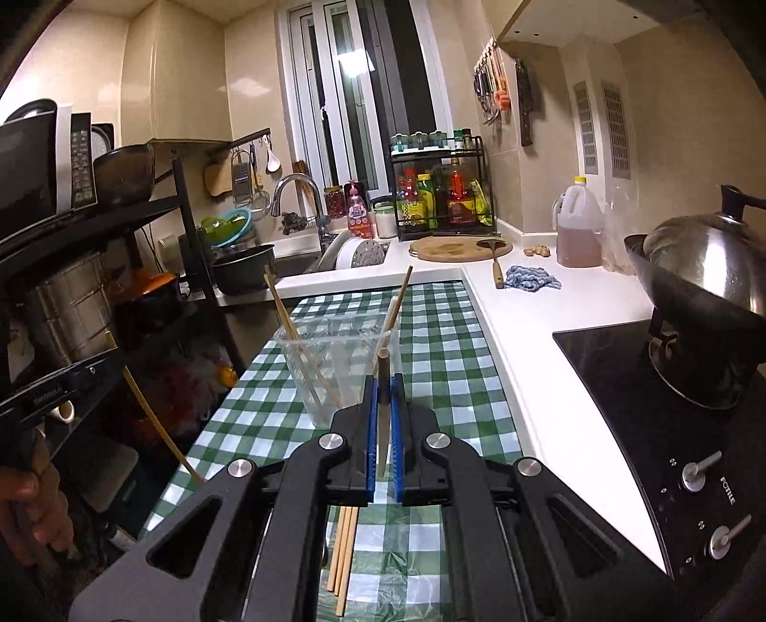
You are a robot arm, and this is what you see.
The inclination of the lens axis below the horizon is 25 degrees.
